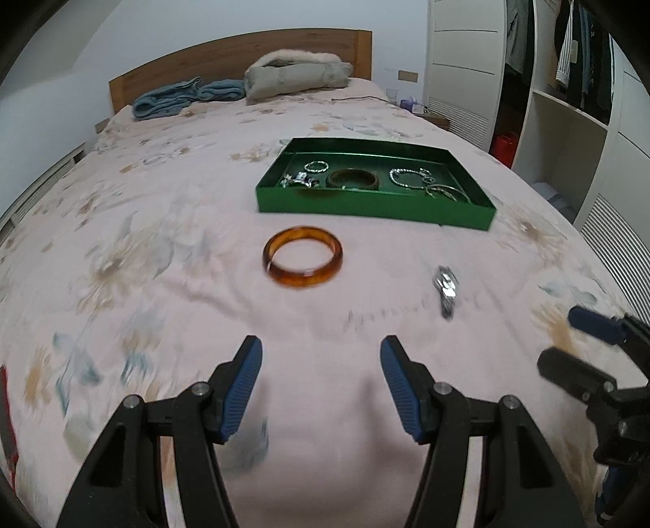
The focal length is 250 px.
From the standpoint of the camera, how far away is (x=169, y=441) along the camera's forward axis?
0.12m

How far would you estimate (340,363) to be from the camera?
16.5 cm

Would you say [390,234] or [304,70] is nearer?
[390,234]

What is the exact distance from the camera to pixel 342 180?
13.41 inches

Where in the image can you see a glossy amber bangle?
(303, 257)

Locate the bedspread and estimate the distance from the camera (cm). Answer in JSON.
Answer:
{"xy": [163, 252], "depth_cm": 24.3}

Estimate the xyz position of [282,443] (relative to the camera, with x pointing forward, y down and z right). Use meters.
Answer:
(0.126, 0.104, -0.024)

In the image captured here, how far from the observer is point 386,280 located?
0.22 metres

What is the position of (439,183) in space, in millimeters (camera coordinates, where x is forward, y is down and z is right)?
(353, -146, 190)

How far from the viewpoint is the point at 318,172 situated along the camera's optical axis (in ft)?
1.21

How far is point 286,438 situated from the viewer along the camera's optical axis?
128 millimetres

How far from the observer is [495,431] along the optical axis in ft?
0.18

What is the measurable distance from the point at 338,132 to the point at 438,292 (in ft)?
1.65

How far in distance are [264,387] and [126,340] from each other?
0.14m

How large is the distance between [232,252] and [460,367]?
231 mm

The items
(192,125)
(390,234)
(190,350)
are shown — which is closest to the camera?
(190,350)

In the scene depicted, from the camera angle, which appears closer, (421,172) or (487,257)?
(487,257)

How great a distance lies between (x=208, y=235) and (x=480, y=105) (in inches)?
63.20

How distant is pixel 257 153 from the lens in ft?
1.46
